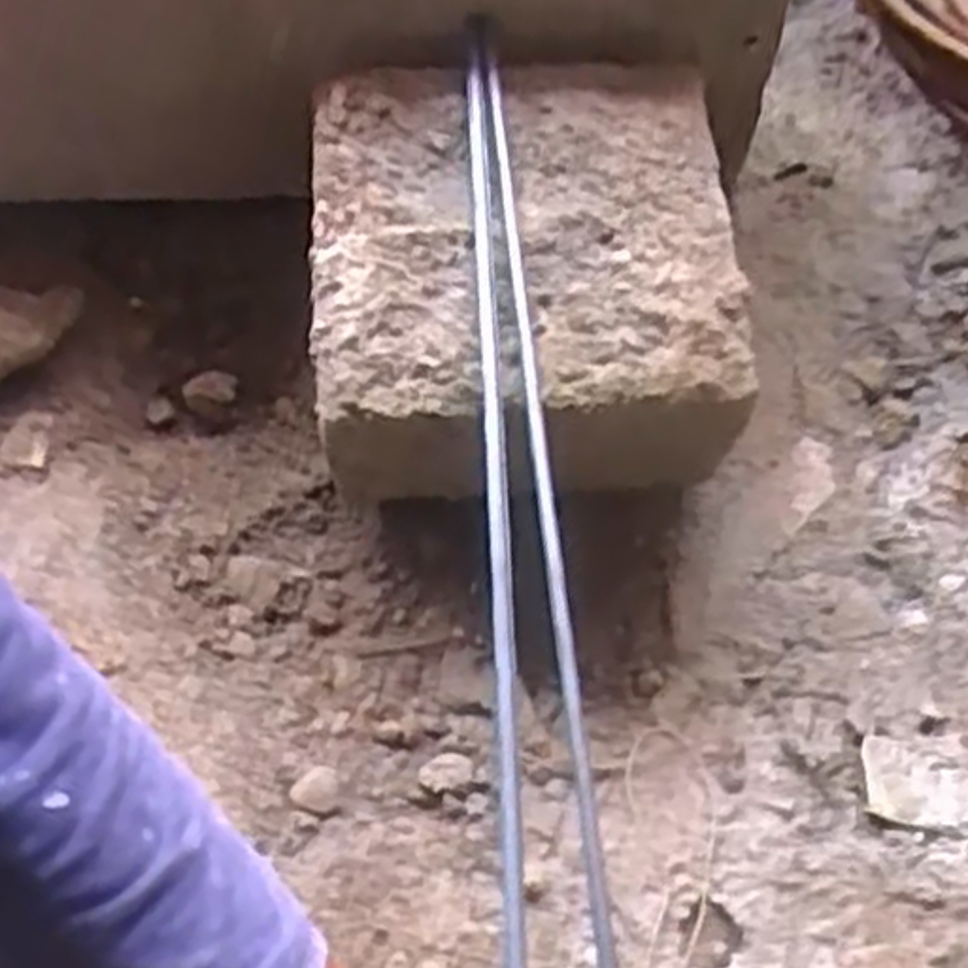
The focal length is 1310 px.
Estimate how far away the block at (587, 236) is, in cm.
66.0
